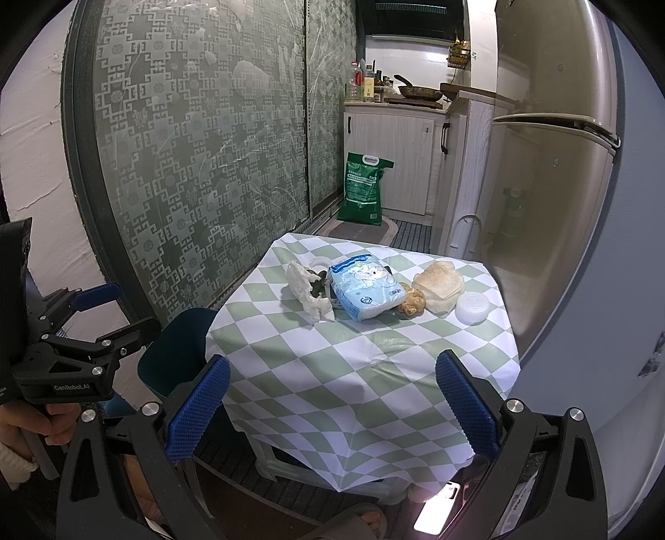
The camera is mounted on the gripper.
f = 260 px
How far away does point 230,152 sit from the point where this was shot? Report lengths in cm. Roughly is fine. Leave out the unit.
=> 64
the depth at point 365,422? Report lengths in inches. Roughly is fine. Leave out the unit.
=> 8
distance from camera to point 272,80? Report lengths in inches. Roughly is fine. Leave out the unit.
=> 27
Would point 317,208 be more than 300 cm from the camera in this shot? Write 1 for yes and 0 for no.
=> 0
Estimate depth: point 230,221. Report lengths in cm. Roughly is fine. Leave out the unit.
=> 74
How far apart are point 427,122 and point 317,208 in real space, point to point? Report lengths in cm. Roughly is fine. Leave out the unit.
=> 80
